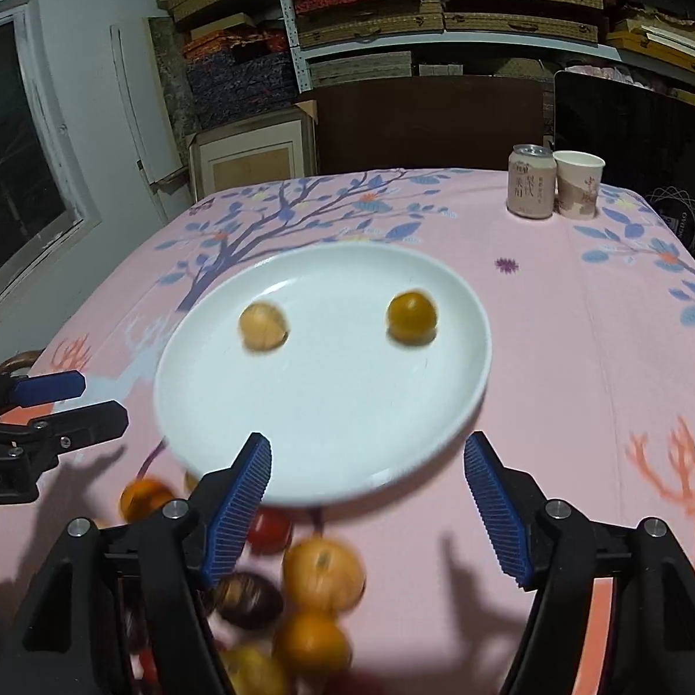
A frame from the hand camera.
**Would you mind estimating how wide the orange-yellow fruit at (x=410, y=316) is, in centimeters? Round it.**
4 cm

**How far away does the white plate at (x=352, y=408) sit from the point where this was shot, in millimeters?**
243 mm

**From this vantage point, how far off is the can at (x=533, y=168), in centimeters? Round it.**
37 cm

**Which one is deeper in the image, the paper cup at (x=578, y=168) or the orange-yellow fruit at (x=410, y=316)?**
the paper cup

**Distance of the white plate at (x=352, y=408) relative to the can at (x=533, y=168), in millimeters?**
359 mm

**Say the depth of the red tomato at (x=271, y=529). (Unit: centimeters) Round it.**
17 cm

